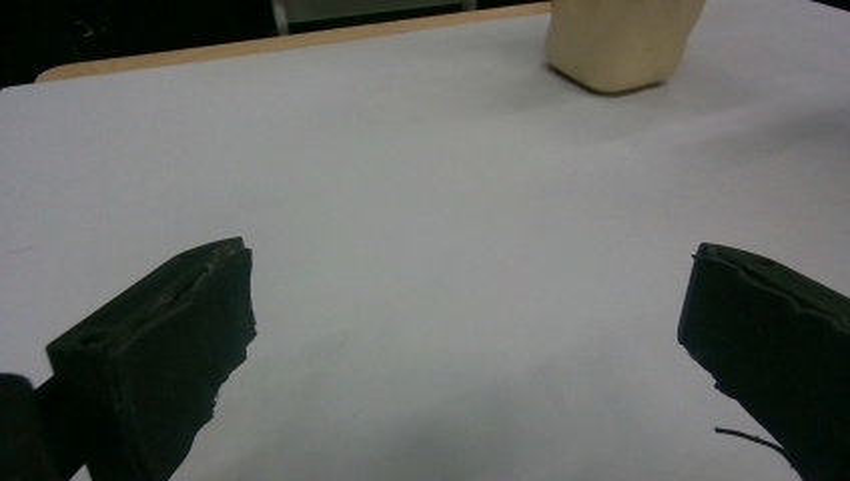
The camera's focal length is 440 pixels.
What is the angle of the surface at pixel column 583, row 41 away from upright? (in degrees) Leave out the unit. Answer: 5
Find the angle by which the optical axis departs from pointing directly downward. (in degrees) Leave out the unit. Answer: 46
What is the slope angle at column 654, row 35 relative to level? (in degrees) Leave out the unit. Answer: 88
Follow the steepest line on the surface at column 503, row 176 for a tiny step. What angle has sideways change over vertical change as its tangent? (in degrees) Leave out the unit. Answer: 90
